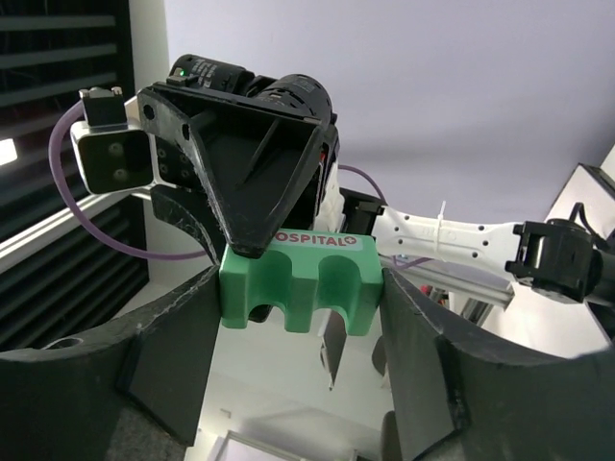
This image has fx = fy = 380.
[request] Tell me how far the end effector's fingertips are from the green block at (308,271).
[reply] roughly 0.018m
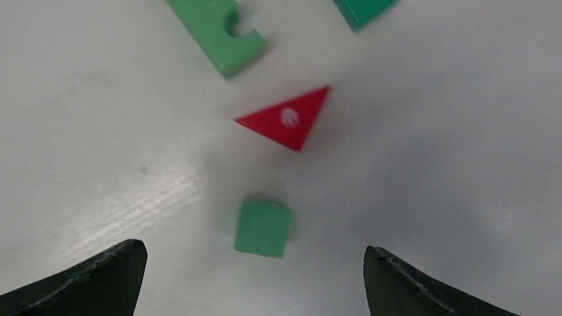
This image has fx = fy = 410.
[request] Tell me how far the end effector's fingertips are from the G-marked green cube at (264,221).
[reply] roughly 0.088m
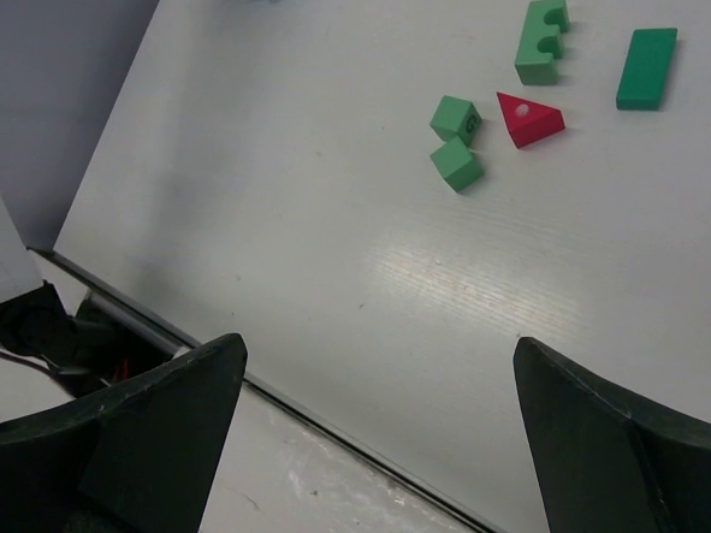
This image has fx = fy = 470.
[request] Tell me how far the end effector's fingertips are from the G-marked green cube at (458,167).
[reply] roughly 0.271m
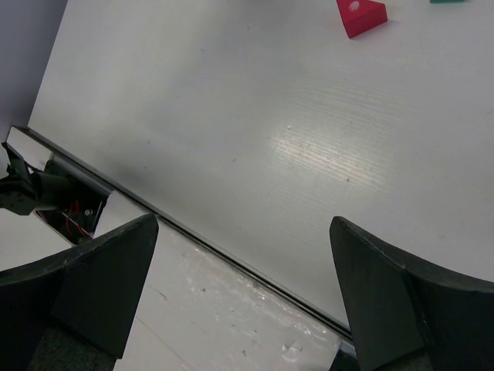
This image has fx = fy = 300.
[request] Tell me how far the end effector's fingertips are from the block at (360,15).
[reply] roughly 0.268m
